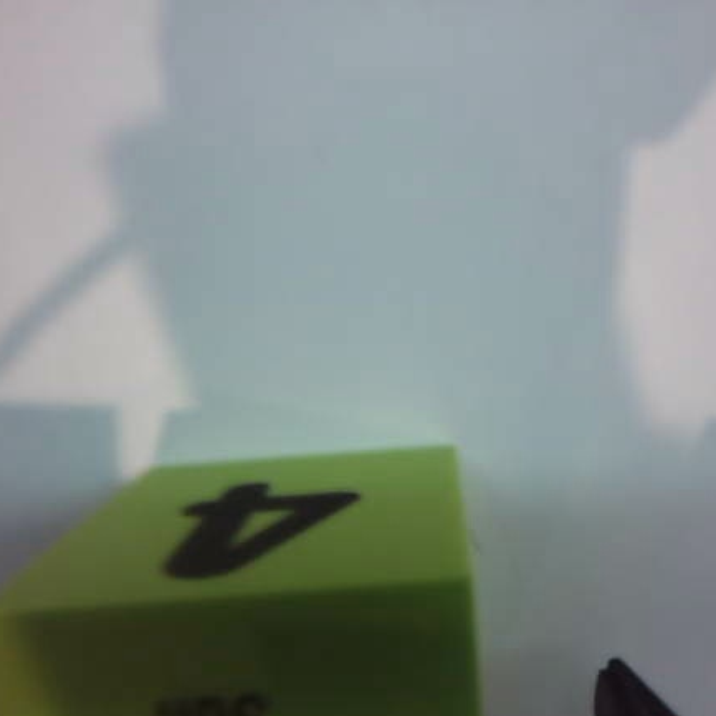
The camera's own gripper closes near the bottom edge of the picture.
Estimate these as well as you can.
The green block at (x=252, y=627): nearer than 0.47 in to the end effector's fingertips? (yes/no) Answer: no
